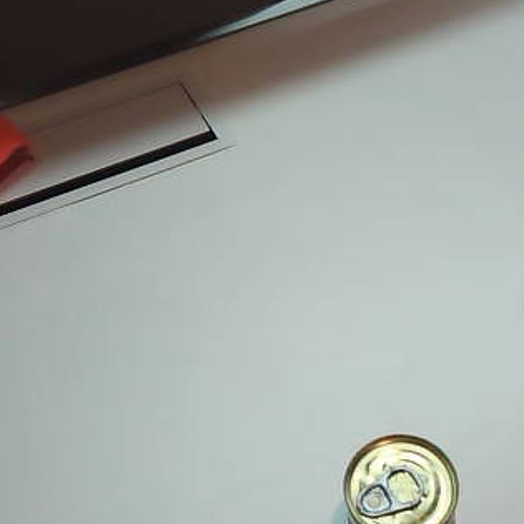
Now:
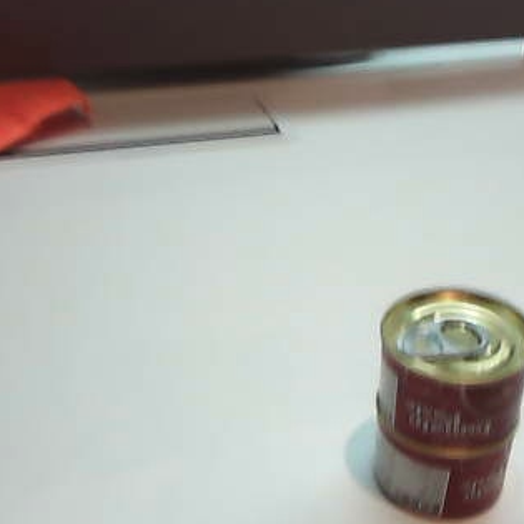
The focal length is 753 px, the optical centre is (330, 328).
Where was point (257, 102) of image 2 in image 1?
[185, 90]
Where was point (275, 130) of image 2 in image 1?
[210, 135]
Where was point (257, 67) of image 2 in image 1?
[175, 33]
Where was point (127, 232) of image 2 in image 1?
[106, 308]
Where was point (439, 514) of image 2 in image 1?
out of view
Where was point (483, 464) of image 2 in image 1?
out of view
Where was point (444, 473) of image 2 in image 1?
out of view
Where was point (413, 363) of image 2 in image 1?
out of view
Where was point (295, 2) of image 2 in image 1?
out of view
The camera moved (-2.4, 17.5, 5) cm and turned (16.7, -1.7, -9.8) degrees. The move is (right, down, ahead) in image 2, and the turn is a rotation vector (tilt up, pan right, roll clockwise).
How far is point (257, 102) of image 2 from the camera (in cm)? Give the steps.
Match in image 1: (185, 90)
Lens distortion: small
With the camera's turn undone = (185, 90) rotated by (-16.7, 1.7, 9.8) degrees = (237, 299)
Disparity in y = 299 - 102 = 197 px
Pixels from centre = 299 - 328 = -29 px
Depth = (focal length * move down - pixels from centre * move ahead) / disparity = (753 * 17.5 - (-29) * 5) / 197 = (13177.5 - (-145)) / 197 = 13322.5 / 197 = 67.6 cm
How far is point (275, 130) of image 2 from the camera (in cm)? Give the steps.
Match in image 1: (210, 135)
Lens distortion: small
With the camera's turn undone = (210, 135) rotated by (-16.7, 1.7, 9.8) degrees = (251, 343)
Disparity in y = 343 - 130 = 213 px
Pixels from centre = 343 - 328 = 15 px
Depth = (focal length * move down - pixels from centre * move ahead) / disparity = (753 * 17.5 - 15 * 5) / 213 = (13177.5 - 75) / 213 = 13102.5 / 213 = 61.5 cm
